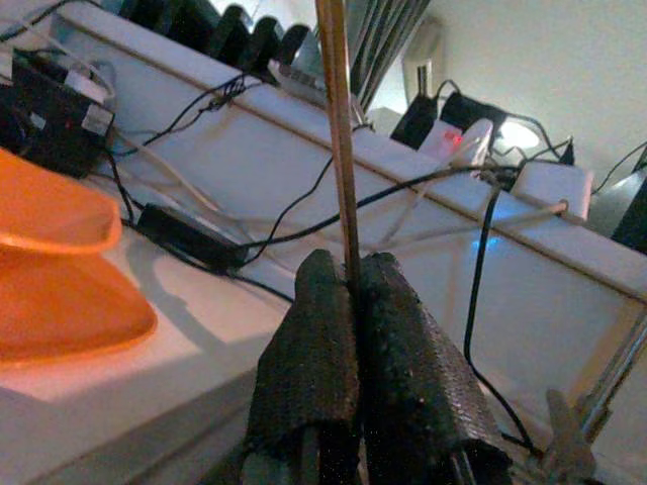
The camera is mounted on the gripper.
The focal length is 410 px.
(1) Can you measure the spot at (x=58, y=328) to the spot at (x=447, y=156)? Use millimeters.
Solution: 458 millimeters
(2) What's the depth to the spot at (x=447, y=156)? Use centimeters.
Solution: 51.6 centimeters
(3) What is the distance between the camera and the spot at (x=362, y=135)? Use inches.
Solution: 19.1 inches
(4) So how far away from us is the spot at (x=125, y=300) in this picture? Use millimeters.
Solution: 243 millimeters
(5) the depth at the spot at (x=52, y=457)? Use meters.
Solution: 0.148 meters
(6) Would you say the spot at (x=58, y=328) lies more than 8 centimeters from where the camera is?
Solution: Yes
